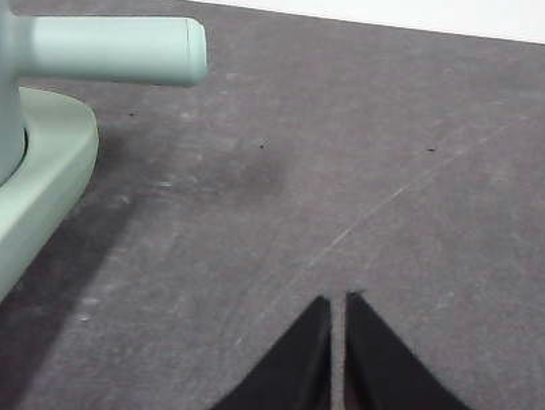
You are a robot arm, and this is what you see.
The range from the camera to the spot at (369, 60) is 60 centimetres.
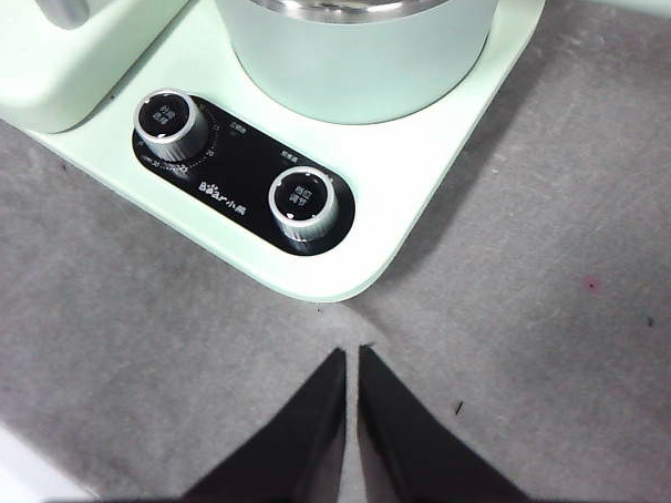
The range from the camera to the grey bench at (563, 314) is 29 centimetres.
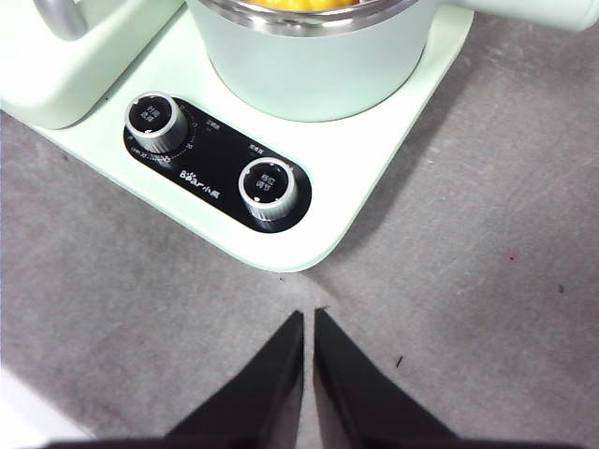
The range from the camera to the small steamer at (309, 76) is 24 centimetres.
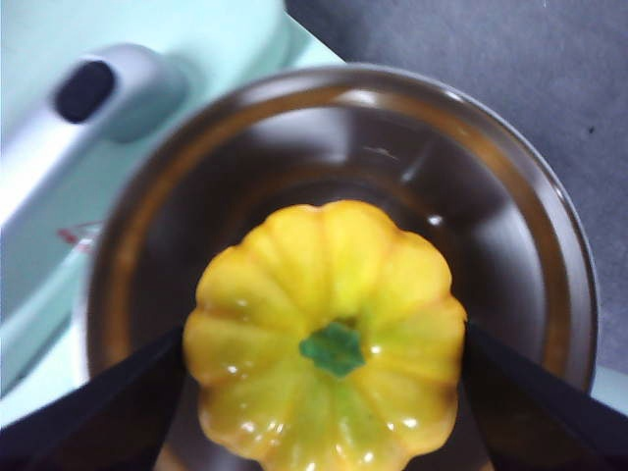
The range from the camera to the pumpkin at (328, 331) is 10 centimetres.
